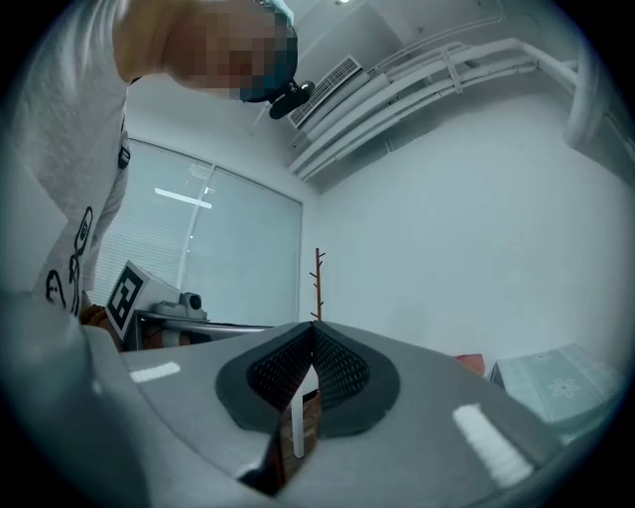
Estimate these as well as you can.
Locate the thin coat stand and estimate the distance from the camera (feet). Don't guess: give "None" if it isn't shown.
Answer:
[317, 283], 5.3 feet
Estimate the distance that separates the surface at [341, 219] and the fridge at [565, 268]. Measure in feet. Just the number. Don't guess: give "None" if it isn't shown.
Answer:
None
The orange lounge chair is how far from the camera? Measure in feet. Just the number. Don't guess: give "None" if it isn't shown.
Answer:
None
